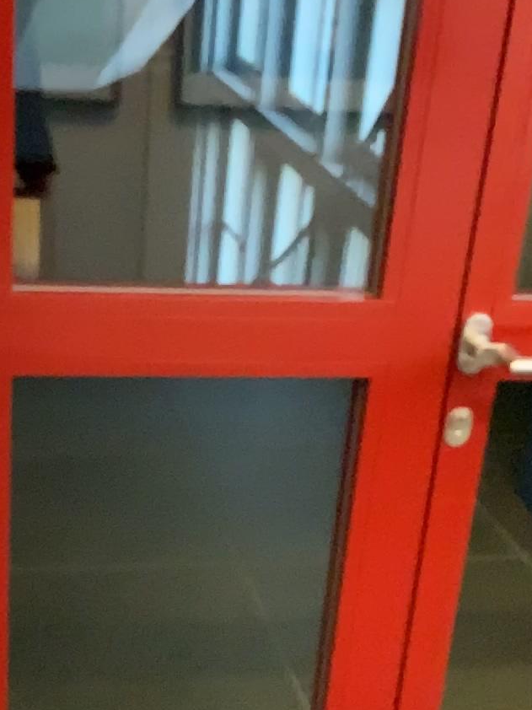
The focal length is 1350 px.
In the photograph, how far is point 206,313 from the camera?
4.83 feet

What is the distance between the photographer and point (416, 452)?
1597 millimetres

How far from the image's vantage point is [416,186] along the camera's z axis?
1.47 metres

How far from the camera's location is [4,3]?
52.2 inches

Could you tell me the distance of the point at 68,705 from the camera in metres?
2.59

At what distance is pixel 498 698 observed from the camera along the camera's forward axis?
2779 mm

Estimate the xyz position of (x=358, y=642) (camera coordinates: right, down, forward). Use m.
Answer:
(0.12, 0.35, 1.65)

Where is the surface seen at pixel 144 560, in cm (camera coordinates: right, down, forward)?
(-29, 49, 319)

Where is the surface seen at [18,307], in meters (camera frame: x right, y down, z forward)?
(-0.26, -0.05, 1.44)

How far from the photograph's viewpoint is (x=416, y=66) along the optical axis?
144 centimetres

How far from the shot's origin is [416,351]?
153 cm

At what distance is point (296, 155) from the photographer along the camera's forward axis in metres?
4.31
